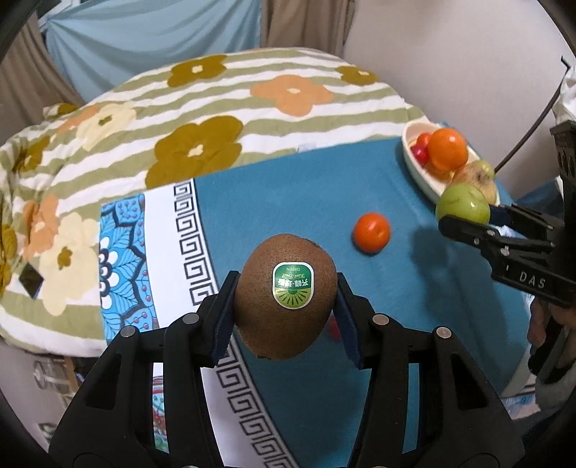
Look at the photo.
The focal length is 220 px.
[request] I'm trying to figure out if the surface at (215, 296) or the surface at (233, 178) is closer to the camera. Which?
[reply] surface at (215, 296)
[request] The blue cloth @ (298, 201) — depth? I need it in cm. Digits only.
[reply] 23
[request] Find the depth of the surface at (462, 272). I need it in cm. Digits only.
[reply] 20
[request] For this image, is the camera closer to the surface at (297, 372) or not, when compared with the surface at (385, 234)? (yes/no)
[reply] yes
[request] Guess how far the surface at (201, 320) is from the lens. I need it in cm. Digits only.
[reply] 7
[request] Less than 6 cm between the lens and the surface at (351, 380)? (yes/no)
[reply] no
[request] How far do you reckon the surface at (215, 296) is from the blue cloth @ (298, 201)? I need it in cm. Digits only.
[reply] 16
